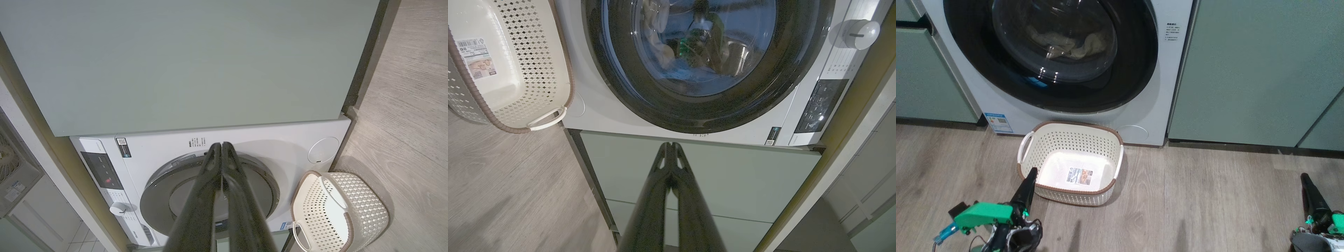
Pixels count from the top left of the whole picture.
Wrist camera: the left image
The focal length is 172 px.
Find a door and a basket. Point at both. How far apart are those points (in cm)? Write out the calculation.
Door: at (164, 186), depth ≈ 51.5 cm
Basket: at (364, 206), depth ≈ 43.4 cm
Difference in the image plane ≈ 54.8 cm
Depth difference = 51.5 - 43.4 = 8.1 cm
Distance = √(difference in the image plane² + depth difference²) = √(54.8² + 8.1²) = 55.4 cm
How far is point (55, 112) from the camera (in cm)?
37.6
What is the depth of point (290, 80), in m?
0.425
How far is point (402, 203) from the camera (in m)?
0.408
